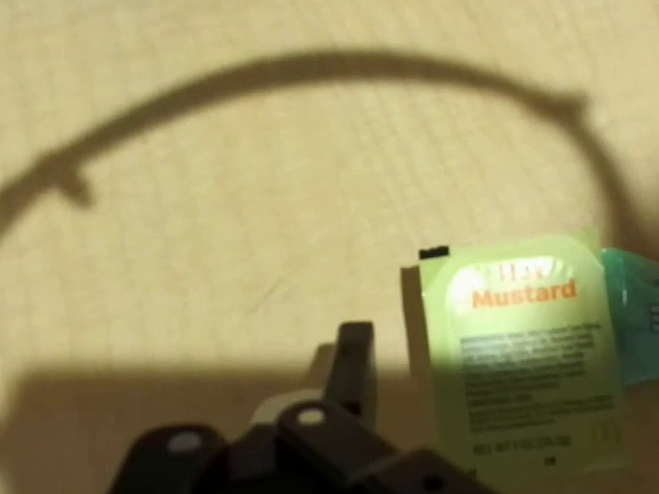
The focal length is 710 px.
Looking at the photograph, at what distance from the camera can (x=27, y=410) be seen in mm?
203

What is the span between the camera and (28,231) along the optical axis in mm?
218

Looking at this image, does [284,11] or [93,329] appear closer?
[93,329]

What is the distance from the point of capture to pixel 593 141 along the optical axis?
0.20 m

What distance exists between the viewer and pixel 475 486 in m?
0.09

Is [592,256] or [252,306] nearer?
[592,256]

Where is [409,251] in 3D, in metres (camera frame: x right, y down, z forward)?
(0.023, 0.001, 0.201)

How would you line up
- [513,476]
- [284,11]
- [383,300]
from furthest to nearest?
[284,11] > [383,300] > [513,476]

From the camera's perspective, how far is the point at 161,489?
9.9cm

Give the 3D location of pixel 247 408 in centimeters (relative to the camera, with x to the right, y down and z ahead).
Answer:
(-2.1, 4.3, 19.5)

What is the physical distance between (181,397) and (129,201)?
59 mm

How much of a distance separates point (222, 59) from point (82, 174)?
5.3cm

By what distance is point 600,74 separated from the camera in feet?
0.68

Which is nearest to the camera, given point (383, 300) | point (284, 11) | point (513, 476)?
point (513, 476)

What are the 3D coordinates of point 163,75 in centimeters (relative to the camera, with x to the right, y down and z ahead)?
(-4.8, -5.1, 22.6)

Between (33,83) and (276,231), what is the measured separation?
87 millimetres

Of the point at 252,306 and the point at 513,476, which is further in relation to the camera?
the point at 252,306

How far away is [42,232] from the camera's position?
217 millimetres

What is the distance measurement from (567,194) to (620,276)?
31 millimetres

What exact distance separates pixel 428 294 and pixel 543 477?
0.174 ft

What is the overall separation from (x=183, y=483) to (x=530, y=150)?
0.473ft

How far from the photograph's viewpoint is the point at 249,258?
20.7cm

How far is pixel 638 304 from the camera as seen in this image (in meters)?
0.18
